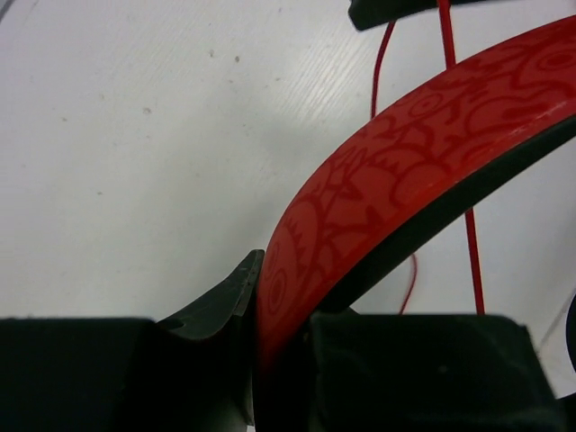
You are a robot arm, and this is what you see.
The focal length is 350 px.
Give an estimate of the distance between the headband seen at (x=405, y=171) and pixel (x=120, y=31). Answer in inches. About 15.5 in
What's farther from the viewpoint: the headband seen at (x=405, y=171) or pixel (x=201, y=42)? Pixel (x=201, y=42)
Quick one: depth of pixel (x=36, y=36), in inches? About 13.7 in
What is the distance between the camera and pixel (x=140, y=27), in inches? About 14.2 in
